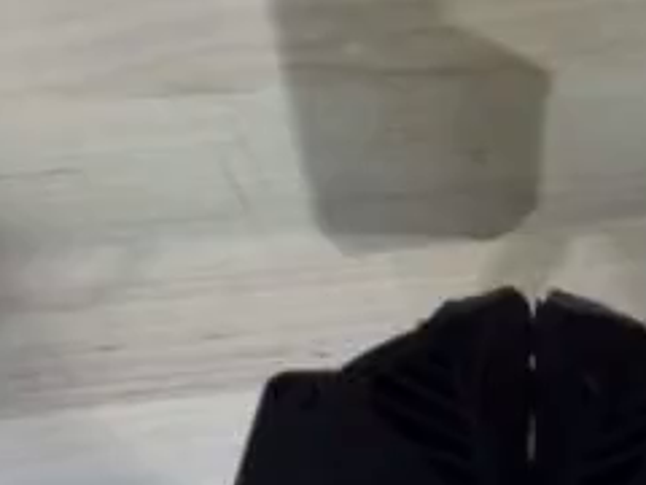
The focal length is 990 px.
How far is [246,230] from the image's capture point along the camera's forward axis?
0.728ft

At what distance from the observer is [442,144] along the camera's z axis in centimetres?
20.4

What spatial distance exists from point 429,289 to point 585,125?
0.189 feet

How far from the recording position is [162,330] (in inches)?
9.63

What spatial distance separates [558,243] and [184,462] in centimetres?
12.3

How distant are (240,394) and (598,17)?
5.32 inches

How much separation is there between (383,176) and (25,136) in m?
0.069

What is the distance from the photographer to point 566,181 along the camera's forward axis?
0.210 metres

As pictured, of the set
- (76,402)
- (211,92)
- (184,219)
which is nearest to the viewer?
(211,92)

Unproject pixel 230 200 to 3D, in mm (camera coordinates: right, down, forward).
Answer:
(-19, -9, 216)

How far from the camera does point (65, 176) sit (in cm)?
21.3

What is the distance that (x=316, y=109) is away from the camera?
199mm

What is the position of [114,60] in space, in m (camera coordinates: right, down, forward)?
(-0.037, -0.034, 0.194)

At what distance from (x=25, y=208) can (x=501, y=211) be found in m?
0.099

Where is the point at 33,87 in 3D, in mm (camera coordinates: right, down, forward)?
(-52, -29, 198)

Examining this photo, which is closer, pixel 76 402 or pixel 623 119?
pixel 623 119

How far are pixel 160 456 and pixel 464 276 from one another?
0.103m

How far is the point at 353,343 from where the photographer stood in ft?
0.809

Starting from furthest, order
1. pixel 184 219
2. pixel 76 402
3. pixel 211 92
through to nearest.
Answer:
pixel 76 402 → pixel 184 219 → pixel 211 92

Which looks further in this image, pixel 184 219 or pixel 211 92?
pixel 184 219

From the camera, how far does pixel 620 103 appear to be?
0.195 metres

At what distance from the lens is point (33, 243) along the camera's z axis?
22.6cm

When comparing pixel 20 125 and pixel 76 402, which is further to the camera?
pixel 76 402
